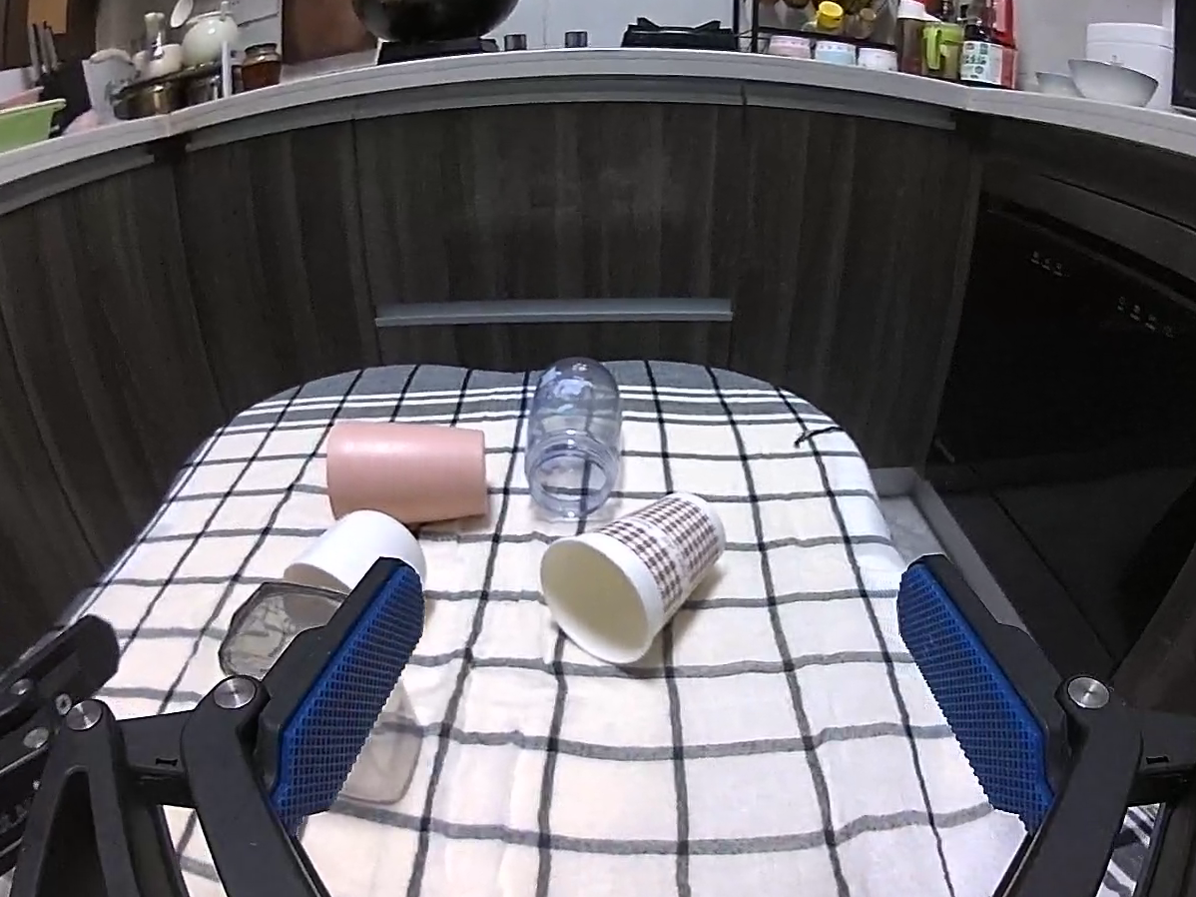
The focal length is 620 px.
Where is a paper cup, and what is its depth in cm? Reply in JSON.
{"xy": [614, 581], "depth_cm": 29.0}
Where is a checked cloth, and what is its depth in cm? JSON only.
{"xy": [759, 812], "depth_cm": 22.3}
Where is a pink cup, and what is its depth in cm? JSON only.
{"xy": [420, 473], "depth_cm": 37.1}
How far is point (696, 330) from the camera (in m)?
0.986
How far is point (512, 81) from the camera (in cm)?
78.5
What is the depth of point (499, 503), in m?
0.427
